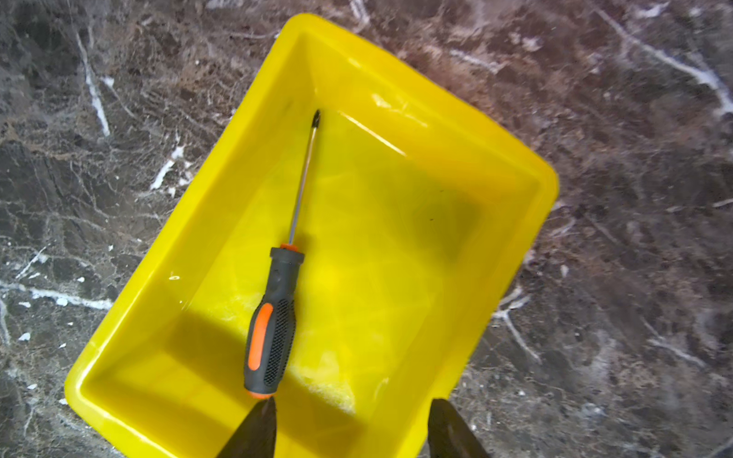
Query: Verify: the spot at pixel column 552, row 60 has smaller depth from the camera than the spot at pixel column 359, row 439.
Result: nope
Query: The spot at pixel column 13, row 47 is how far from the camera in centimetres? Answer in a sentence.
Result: In camera coordinates, the spot at pixel column 13, row 47 has a depth of 25 cm.
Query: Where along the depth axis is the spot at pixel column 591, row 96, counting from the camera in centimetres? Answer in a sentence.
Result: The z-distance from the camera to the spot at pixel column 591, row 96 is 27 cm.
